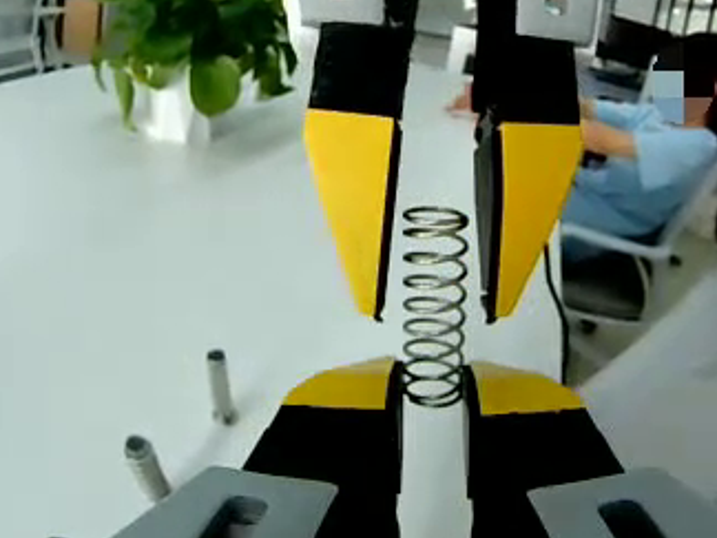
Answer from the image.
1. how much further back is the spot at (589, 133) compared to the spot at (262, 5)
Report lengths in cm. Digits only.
37.1
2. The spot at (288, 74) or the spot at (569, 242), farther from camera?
spot at (569, 242)
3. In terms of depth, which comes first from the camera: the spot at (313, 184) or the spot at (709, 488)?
spot at (709, 488)
